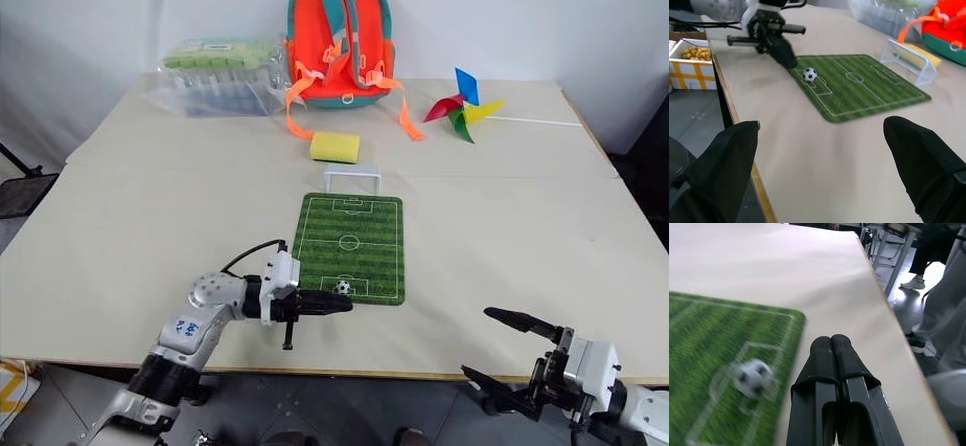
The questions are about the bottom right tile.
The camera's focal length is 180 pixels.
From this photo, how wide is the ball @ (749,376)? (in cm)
2.5cm.
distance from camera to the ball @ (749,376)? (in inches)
4.8in.
